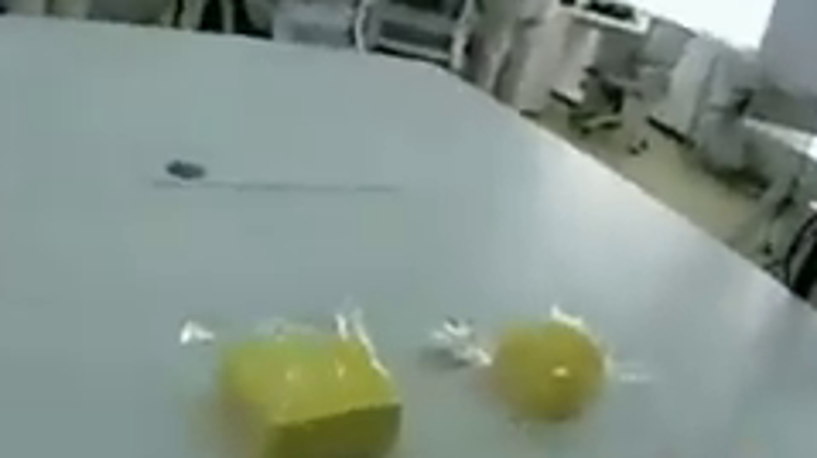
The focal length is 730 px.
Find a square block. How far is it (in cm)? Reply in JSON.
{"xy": [305, 401], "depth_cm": 36.8}
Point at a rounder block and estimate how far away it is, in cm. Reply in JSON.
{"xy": [548, 367], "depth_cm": 45.9}
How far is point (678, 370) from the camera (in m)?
0.553
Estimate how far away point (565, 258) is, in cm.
72.0
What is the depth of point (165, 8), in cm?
342.3
